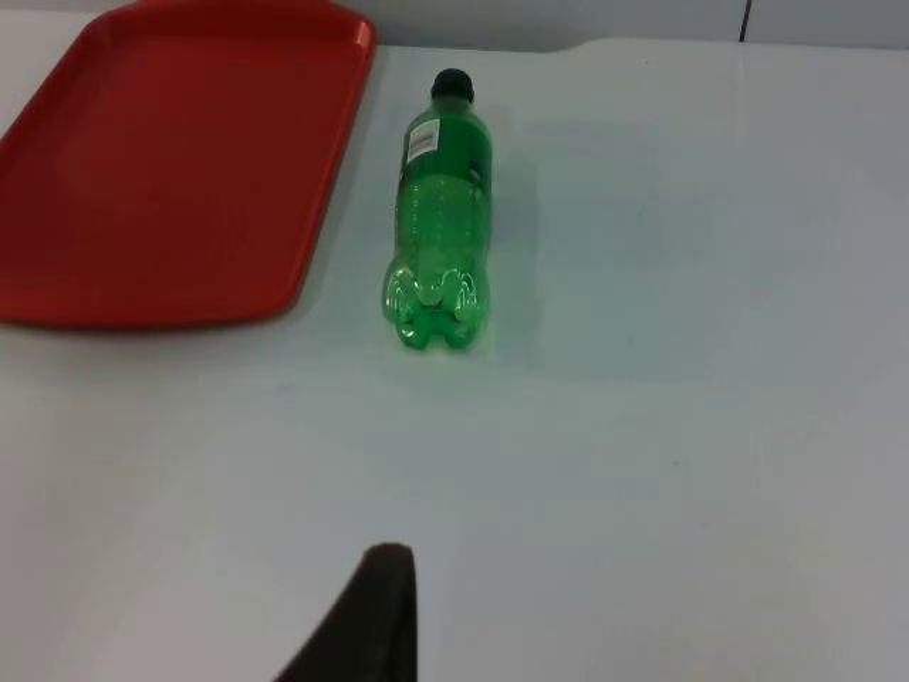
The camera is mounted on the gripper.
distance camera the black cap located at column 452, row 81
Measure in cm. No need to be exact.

61

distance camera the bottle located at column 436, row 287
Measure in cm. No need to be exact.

48

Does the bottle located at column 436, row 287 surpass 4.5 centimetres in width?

Yes.

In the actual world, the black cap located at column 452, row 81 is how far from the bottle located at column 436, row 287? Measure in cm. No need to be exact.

21

